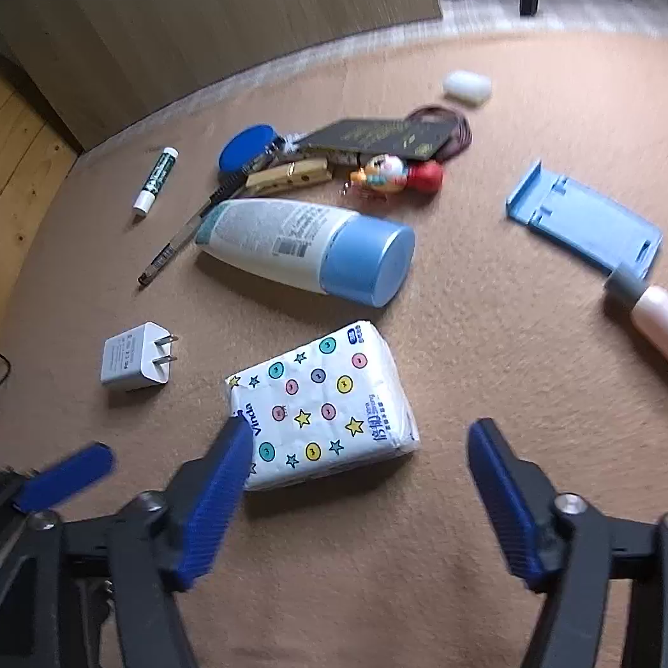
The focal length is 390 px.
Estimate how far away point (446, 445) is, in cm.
15.5
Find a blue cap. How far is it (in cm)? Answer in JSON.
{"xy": [365, 266], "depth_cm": 16.9}
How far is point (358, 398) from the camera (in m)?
0.145
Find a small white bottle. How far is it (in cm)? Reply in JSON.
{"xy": [660, 318], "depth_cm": 12.4}
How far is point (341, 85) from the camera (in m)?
0.276
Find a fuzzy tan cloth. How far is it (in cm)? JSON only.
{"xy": [365, 586], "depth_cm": 14.1}
